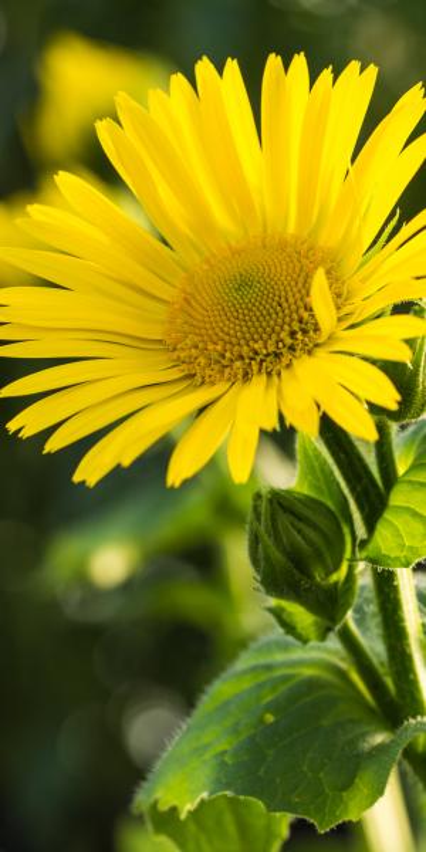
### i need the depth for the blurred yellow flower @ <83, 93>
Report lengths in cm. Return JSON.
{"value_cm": 52.4}

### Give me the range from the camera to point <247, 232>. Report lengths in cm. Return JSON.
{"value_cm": 28.9}

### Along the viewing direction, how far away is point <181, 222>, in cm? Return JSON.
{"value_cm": 29.0}

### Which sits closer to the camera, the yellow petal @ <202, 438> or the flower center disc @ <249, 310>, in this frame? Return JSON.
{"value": "yellow petal"}

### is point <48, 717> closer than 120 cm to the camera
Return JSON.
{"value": true}

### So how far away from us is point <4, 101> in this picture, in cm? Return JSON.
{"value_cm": 43.9}

